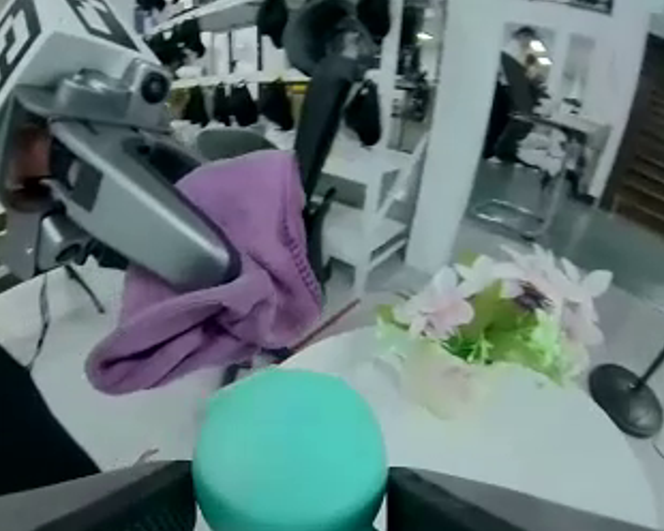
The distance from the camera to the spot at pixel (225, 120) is 199.0 cm.
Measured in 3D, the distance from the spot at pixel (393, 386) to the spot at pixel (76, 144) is 37.5 cm.
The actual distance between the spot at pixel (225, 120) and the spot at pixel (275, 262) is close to 218.5 cm.
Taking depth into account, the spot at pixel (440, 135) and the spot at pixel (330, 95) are 130.3 cm apart.
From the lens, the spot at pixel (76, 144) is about 11.1 cm away.
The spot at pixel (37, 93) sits 10.5 cm from the camera.
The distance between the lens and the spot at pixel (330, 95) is 60.7 cm.
